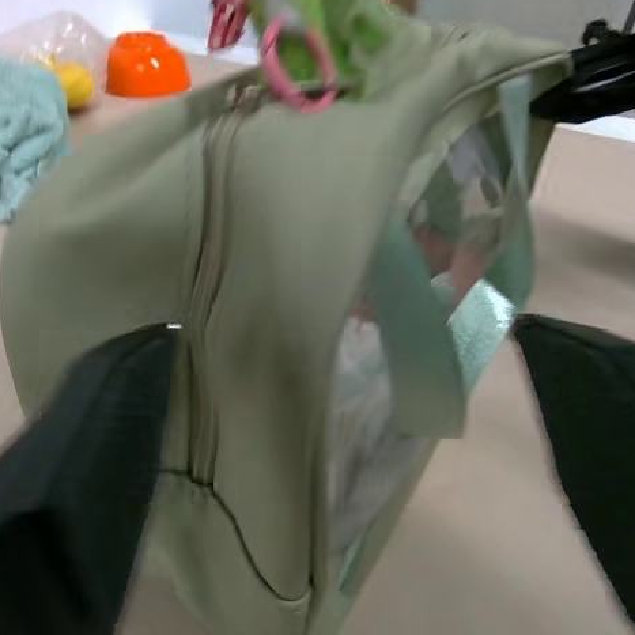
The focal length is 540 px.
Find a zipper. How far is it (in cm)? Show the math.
Location: (248, 98)
Opposite edges: (189, 443), (240, 85)
Size in the image = √((240 - 189)² + (443 - 85)²) = 362 px
Physical size ≈ 7.8 cm
Depth = focal length × physical size / size in the image = 540 × 7.8 / 362 = 11.6 cm
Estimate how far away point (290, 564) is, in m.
0.113
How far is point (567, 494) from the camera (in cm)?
8.6
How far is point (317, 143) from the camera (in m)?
0.102
